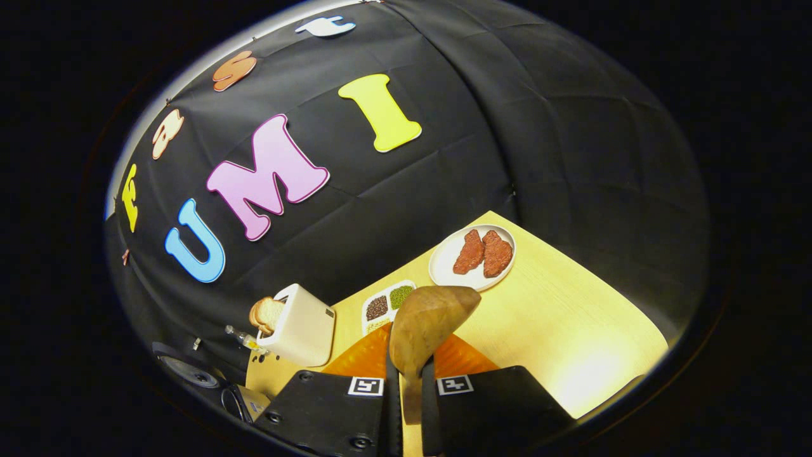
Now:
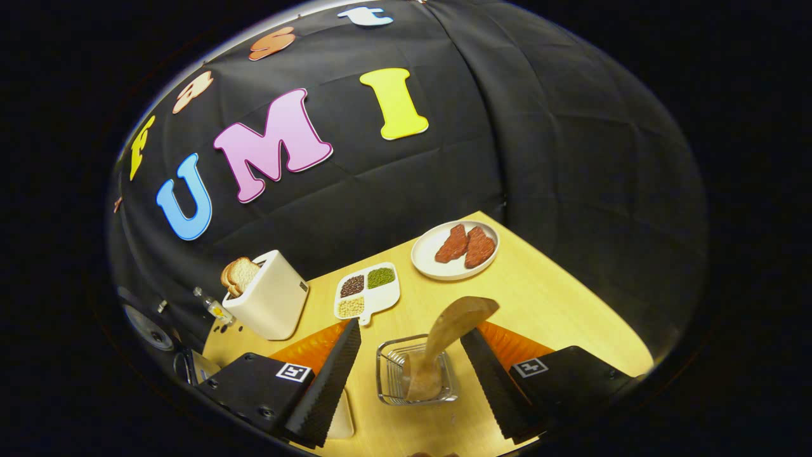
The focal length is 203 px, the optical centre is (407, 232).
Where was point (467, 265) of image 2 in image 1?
[486, 275]
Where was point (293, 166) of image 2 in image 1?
[293, 197]
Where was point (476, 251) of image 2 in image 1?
[493, 258]
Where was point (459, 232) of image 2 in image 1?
[474, 239]
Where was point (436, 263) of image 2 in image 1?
[455, 275]
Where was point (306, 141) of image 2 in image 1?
[300, 169]
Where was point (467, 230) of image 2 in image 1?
[481, 235]
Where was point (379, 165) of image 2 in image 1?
[379, 180]
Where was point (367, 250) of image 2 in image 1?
[384, 268]
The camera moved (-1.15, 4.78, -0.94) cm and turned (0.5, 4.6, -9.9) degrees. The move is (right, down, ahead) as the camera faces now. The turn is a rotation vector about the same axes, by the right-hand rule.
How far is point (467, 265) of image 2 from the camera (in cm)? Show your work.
In image 1: (486, 275)
Lens distortion: too large to triangulate
Depth ≈ 38.6 cm
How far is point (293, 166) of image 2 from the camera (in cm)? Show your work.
In image 1: (293, 197)
Lens distortion: too large to triangulate
Depth ≈ 51.5 cm
